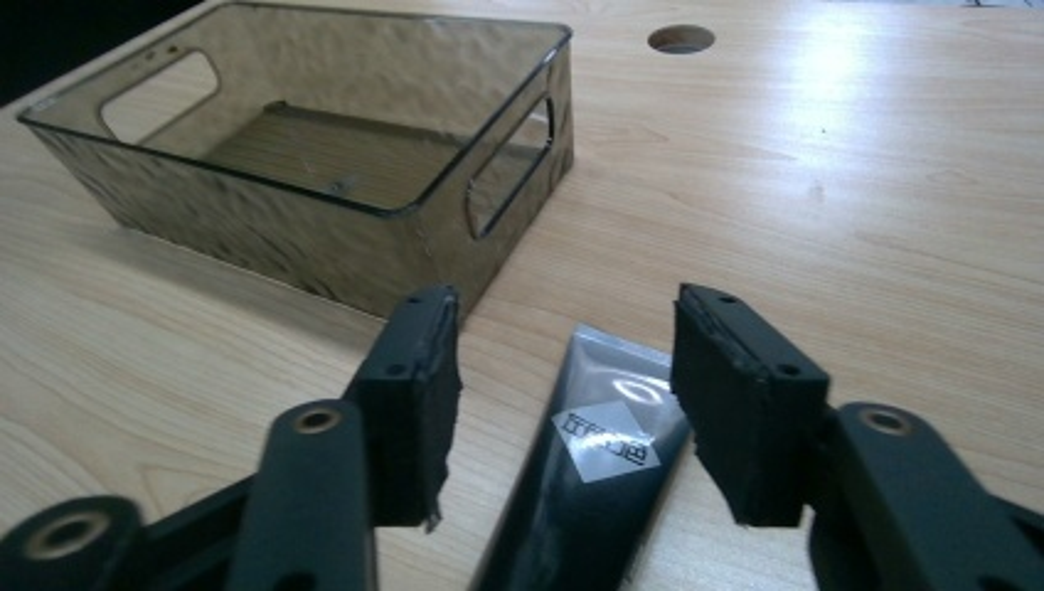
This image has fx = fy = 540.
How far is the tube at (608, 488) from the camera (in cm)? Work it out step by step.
Physical size ~ 4.4 cm
Edges: (529, 456), (655, 507)
Size in pixels = sqrt((655 - 529)**2 + (507 - 456)**2) = 136 px
Depth = focal length * physical size / size in pixels = 540 * 4.4 / 136 = 17.5 cm
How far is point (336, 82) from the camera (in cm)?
37.1
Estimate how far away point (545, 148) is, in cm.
27.7
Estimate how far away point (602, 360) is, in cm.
20.7
